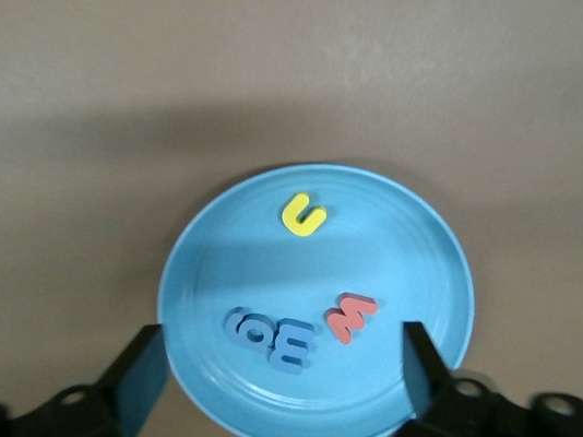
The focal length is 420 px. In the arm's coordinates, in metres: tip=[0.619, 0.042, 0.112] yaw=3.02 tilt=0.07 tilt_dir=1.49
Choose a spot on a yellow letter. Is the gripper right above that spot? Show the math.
Yellow letter: pixel (292, 217)
Spot straight below the gripper: (293, 239)
Error right in the picture ≈ -0.001 m
Error up in the picture ≈ 0.016 m
Picture right, in the arm's axes = (cos(yaw), sin(yaw)) = (cos(3.02), sin(3.02)) = (-0.993, 0.121)
Picture up, in the arm's axes = (-sin(yaw), cos(yaw)) = (-0.121, -0.993)
Move = error right × picture right + error up × picture up = -0.001 × (-0.993, 0.121) + 0.016 × (-0.121, -0.993) = (-0.001, -0.016) m
Goal = tip + move = (0.619, 0.042) + (-0.001, -0.016) = (0.618, 0.026) m
Length of the move = √((-0.001)² + (-0.016)²) = 0.016 m
Lined up (within 0.02 m)? 0.016 < 0.02, so yes
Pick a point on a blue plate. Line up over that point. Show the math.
Blue plate: pixel (408, 240)
Spot straight below the gripper: (293, 239)
Error right in the picture ≈ 0.073 m
Error up in the picture ≈ -0.001 m
Picture right, in the arm's axes = (cos(yaw), sin(yaw)) = (cos(3.02), sin(3.02)) = (-0.993, 0.121)
Picture up, in the arm's axes = (-sin(yaw), cos(yaw)) = (-0.121, -0.993)
Move = error right × picture right + error up × picture up = 0.073 × (-0.993, 0.121) + (-0.001) × (-0.121, -0.993) = (-0.072, 0.010) m
Goal = tip + move = (0.619, 0.042) + (-0.072, 0.010) = (0.547, 0.052) m
Length of the move = √((-0.072)² + 0.010²) = 0.073 m
Already lined up (within 0.02 m)? 0.073 ≥ 0.02, so no
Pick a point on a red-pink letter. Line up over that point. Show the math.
Red-pink letter: pixel (351, 316)
Spot straight below the gripper: (293, 239)
Error right in the picture ≈ 0.037 m
Error up in the picture ≈ -0.053 m
Picture right, in the arm's axes = (cos(yaw), sin(yaw)) = (cos(3.02), sin(3.02)) = (-0.993, 0.121)
Picture up, in the arm's axes = (-sin(yaw), cos(yaw)) = (-0.121, -0.993)
Move = error right × picture right + error up × picture up = 0.037 × (-0.993, 0.121) + (-0.053) × (-0.121, -0.993) = (-0.030, 0.057) m
Goal = tip + move = (0.619, 0.042) + (-0.030, 0.057) = (0.589, 0.099) m
Length of the move = √((-0.030)² + 0.057²) = 0.064 m
Already lined up (within 0.02 m)? 0.064 ≥ 0.02, so no
